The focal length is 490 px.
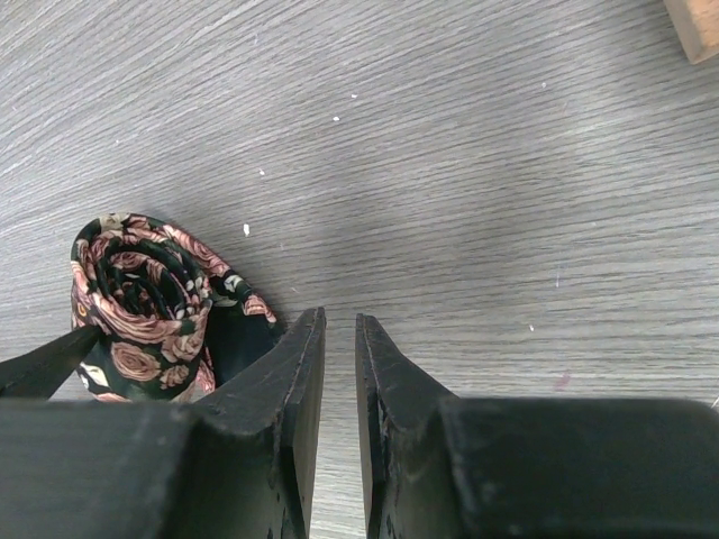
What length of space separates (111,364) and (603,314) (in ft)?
0.67

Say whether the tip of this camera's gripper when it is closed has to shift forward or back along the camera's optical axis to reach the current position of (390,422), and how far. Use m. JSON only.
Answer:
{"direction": "back", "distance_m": 0.081}

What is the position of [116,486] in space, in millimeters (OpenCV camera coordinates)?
(-16, 14, 30)

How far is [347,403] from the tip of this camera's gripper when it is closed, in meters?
0.09

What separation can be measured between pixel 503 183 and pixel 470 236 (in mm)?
23

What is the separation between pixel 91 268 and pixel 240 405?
0.17 metres

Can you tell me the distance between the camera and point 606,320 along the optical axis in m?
0.17

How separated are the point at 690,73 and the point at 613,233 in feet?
0.16

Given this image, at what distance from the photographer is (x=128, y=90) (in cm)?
24.6

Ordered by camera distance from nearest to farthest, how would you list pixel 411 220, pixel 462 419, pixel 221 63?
pixel 462 419
pixel 411 220
pixel 221 63

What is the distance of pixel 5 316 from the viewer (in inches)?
14.30

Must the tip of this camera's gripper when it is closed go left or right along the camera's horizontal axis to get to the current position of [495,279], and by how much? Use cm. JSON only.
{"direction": "right", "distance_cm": 5.8}

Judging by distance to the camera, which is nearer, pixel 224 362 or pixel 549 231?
pixel 549 231

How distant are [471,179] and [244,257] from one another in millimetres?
116

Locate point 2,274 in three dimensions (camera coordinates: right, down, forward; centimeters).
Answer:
(-26.5, 0.4, 35.0)

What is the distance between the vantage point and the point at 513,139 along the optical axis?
0.549 ft

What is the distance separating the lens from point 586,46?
5.96 inches

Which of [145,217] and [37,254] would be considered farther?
[37,254]

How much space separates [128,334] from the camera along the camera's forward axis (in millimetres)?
210

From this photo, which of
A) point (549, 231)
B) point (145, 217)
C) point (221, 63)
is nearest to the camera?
point (549, 231)

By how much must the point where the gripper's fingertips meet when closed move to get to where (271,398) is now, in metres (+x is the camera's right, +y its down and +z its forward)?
(-0.008, 0.005, -0.066)

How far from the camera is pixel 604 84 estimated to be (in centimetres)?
15.2

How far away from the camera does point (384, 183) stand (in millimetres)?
193

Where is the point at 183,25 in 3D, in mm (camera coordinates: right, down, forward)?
(-81, -113, 220)

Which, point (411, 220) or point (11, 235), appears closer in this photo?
point (411, 220)

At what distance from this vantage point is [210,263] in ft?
0.78

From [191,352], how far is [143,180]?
0.10 meters
